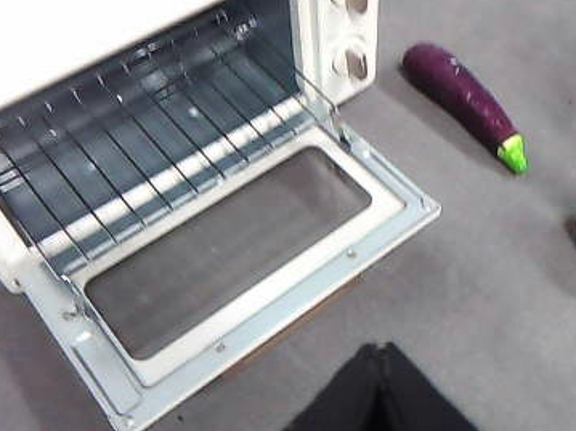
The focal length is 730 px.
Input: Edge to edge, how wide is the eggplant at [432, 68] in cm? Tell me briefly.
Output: The physical width of the eggplant at [432, 68] comes out to 3.8 cm.
